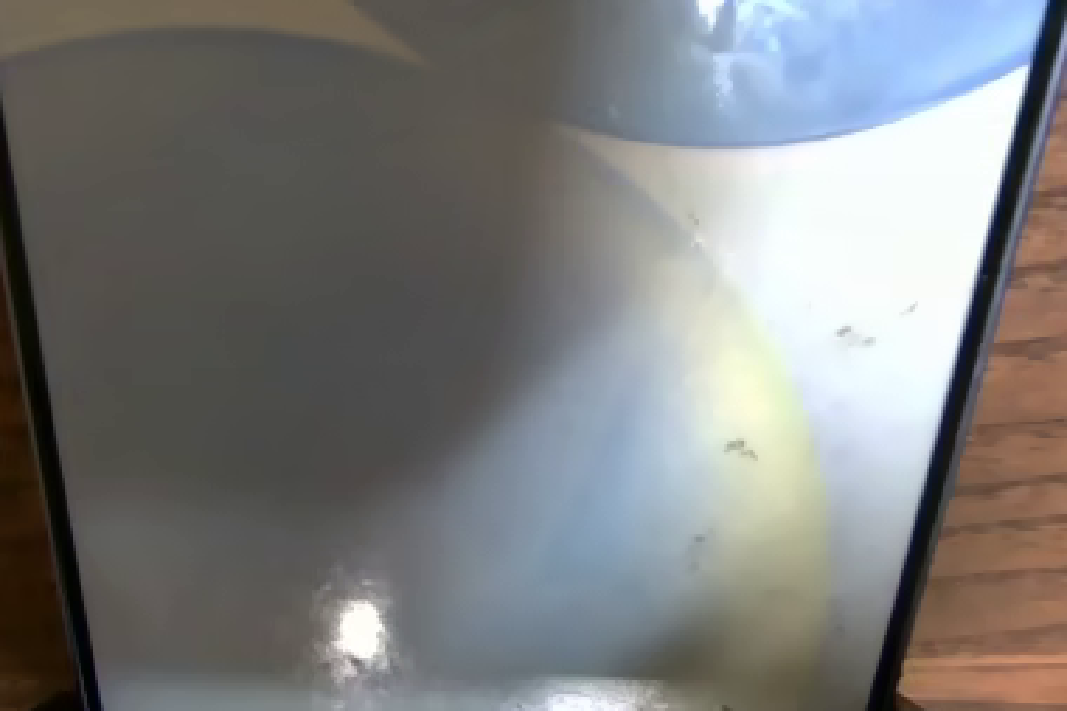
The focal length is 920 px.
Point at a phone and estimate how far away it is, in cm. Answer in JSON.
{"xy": [509, 206], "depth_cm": 6.5}
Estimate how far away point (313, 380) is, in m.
0.070
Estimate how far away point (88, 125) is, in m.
0.064
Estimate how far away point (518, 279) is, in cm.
6.7
